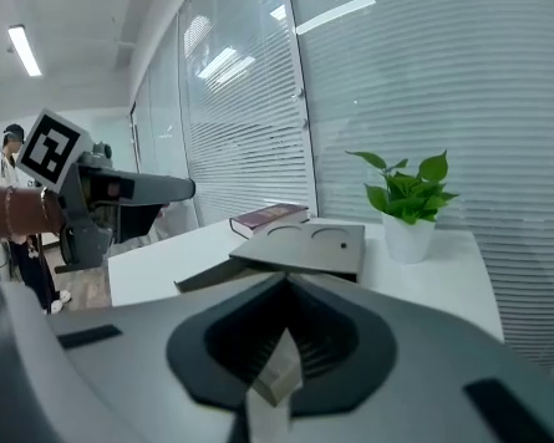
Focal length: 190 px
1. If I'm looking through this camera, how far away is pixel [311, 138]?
57.0 centimetres.
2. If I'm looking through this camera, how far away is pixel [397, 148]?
40.8 centimetres.
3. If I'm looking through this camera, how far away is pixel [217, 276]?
34.2 centimetres.
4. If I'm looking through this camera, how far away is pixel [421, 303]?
22.5 centimetres.
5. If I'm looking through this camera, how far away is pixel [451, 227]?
36.5 centimetres.
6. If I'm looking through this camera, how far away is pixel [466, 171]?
31.1 centimetres.
